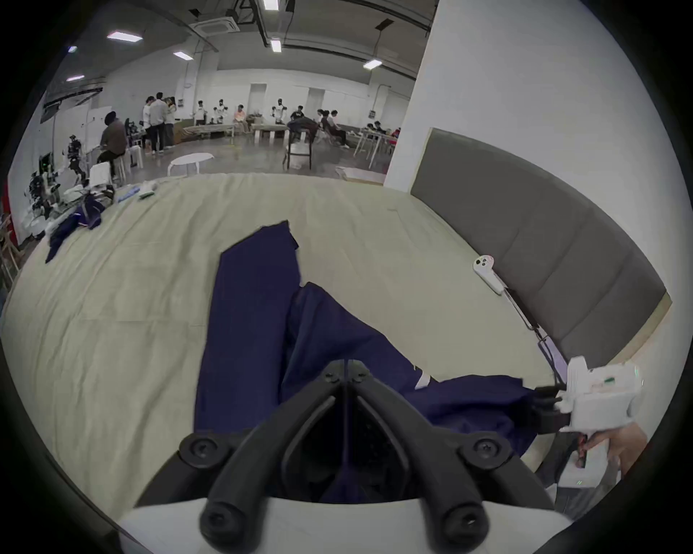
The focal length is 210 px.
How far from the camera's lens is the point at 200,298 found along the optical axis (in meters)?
0.259

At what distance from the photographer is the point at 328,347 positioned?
0.228 m

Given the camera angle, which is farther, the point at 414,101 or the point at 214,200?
the point at 414,101

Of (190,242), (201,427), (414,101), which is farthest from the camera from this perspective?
(414,101)

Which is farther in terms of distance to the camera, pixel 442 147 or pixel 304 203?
pixel 442 147

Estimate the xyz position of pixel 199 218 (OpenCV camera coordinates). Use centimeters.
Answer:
(-36.4, -14.6, 41.0)

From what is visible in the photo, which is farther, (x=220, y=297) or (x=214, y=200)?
(x=214, y=200)

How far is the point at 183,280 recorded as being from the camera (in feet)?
0.896

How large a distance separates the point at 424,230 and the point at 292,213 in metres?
0.420

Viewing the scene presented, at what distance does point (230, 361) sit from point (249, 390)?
0.045 m

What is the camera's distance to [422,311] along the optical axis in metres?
0.352

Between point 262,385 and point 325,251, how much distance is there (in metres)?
0.290

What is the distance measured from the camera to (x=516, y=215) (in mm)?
475

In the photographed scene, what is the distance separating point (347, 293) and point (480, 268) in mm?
421

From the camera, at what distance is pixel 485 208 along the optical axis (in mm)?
590

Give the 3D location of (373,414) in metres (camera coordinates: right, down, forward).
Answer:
(0.010, 0.055, 0.070)

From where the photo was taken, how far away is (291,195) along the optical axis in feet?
1.993

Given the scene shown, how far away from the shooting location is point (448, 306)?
38.0 cm

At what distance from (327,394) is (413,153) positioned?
133.8 cm

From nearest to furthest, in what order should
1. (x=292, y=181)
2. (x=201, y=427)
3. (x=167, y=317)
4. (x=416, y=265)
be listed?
(x=201, y=427), (x=167, y=317), (x=416, y=265), (x=292, y=181)

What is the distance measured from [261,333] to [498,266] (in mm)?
700

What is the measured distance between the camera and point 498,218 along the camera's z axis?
542 millimetres

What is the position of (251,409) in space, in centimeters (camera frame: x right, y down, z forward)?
(-9.6, 13.2, 16.3)
